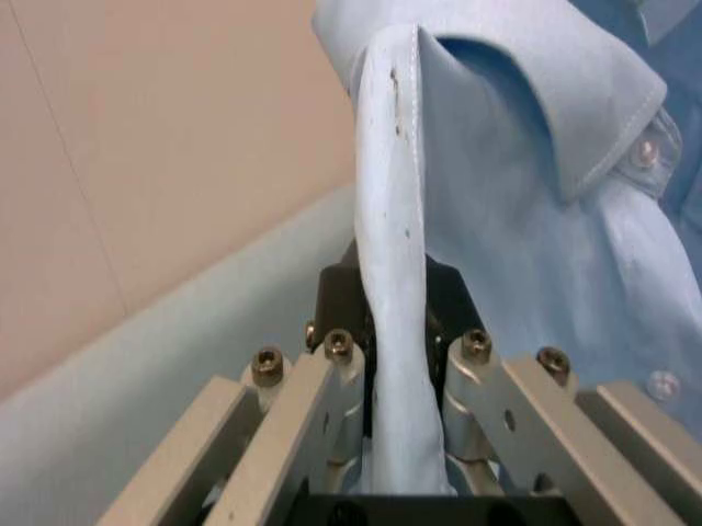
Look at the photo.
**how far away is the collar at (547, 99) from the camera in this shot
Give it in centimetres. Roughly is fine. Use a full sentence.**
The collar at (547, 99) sits 13 centimetres from the camera.

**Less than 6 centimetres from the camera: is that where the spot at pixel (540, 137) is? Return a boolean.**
False

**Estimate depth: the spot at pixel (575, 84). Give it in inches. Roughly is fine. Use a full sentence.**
The depth of the spot at pixel (575, 84) is 5 inches.

